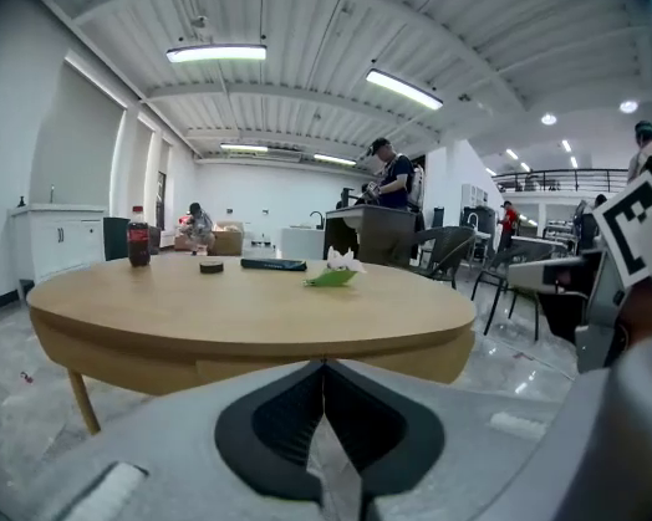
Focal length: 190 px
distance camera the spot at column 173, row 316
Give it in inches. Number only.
7.5
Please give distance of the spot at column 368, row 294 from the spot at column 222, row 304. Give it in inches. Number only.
9.9
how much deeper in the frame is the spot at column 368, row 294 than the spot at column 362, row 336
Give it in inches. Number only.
6.0
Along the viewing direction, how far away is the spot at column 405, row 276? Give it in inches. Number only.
20.6
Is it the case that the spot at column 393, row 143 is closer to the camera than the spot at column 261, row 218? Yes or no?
Yes
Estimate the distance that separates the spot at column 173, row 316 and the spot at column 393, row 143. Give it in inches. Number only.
211.7
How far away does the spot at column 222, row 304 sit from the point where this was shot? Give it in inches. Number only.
9.7
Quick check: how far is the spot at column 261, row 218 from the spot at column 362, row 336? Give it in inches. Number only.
211.8
